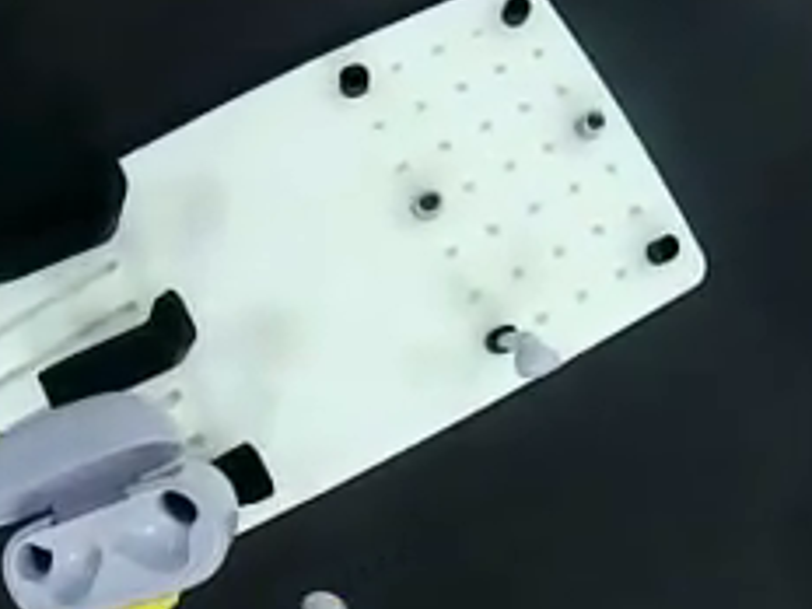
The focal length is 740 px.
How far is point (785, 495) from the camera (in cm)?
28.6
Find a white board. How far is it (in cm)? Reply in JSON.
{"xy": [348, 306], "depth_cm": 28.6}
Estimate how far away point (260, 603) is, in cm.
28.8
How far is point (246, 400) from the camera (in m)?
0.285
